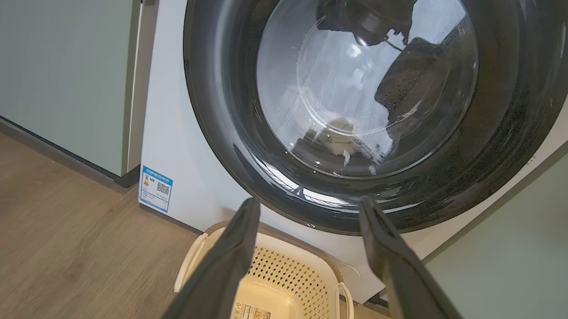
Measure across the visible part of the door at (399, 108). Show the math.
True size ≈ 47.6 cm
Edge pixels: (193, 108), (560, 108)
Apparent size = 560 − 193 = 367 px
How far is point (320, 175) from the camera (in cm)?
46.3
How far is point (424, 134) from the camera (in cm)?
39.6
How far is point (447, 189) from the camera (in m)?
0.385
